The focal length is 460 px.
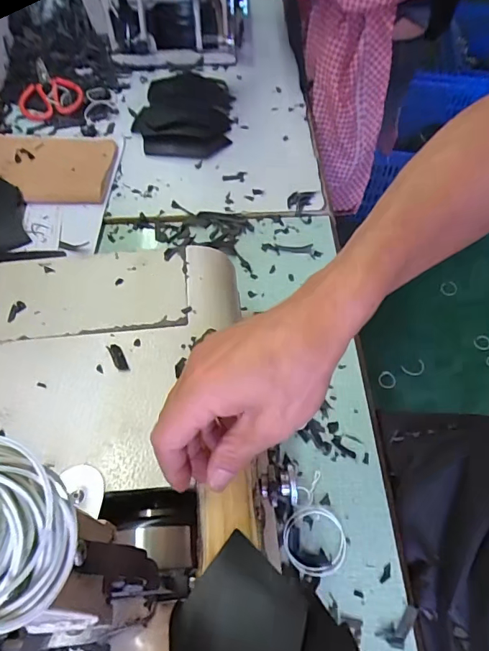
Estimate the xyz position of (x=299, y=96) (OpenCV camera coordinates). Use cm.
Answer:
(11.0, -45.9, 91.7)

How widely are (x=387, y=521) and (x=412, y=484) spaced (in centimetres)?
5.6

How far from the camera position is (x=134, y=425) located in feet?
1.11

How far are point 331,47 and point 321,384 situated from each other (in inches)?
33.21

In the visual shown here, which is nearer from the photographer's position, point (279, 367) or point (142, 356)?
point (279, 367)

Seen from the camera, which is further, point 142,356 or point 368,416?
point 368,416

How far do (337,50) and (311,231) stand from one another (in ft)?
1.44

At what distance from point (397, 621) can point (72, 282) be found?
1.349ft

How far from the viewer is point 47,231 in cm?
66.8

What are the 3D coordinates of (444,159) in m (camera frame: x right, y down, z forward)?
(0.123, -0.102, 0.283)

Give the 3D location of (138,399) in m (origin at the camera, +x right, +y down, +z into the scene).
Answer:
(-0.081, 0.056, 0.349)

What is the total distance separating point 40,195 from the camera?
2.320 ft

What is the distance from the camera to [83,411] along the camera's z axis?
348 mm

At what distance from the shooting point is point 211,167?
0.76 m

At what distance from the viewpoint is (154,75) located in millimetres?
1010

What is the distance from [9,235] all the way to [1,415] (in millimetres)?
396

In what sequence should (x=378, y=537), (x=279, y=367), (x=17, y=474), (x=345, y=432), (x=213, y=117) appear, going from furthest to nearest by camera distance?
1. (x=213, y=117)
2. (x=345, y=432)
3. (x=378, y=537)
4. (x=279, y=367)
5. (x=17, y=474)

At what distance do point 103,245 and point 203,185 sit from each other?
0.615 ft

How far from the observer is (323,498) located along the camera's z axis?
0.45 metres

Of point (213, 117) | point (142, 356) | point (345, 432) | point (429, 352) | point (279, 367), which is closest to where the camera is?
point (279, 367)

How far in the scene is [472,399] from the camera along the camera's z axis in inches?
58.64

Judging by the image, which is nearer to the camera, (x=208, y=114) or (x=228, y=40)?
(x=208, y=114)

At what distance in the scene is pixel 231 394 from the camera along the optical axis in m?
0.25
